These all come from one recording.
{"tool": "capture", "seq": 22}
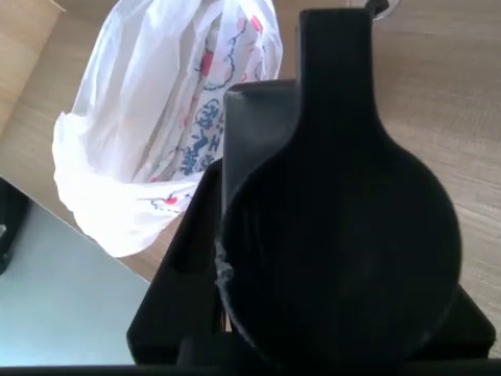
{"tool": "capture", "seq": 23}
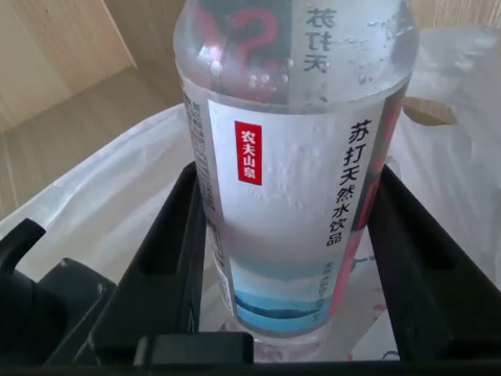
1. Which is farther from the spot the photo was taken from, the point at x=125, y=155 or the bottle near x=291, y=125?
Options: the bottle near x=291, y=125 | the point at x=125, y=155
the point at x=125, y=155
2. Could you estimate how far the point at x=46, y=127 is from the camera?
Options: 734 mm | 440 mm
440 mm
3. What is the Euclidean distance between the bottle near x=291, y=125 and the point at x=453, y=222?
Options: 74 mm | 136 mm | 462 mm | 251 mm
136 mm
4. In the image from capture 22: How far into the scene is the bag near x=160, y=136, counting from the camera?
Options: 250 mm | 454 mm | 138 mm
454 mm
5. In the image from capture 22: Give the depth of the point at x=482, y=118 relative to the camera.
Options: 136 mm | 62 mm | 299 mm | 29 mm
299 mm
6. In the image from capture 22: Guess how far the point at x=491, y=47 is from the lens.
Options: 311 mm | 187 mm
311 mm
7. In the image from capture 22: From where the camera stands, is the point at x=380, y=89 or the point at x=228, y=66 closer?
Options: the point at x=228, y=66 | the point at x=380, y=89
the point at x=380, y=89
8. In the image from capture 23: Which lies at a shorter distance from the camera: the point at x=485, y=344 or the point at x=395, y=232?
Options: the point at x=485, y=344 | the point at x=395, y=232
the point at x=485, y=344
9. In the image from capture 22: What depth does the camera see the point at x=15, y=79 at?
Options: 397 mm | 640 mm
640 mm
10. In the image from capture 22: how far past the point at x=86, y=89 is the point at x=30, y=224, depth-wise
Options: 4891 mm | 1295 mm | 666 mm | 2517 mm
1295 mm
